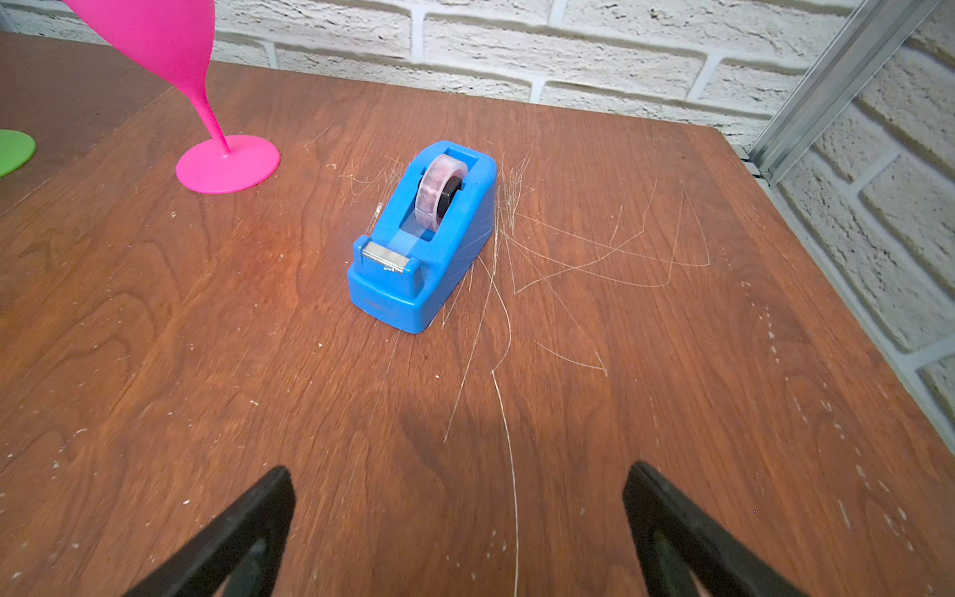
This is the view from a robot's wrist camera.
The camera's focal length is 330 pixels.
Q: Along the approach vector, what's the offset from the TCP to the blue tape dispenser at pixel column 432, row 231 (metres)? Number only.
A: 0.125
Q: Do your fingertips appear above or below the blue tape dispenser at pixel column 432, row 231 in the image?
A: below
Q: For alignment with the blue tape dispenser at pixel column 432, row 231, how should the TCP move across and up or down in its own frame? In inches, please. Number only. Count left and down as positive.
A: [0.7, -1.2]
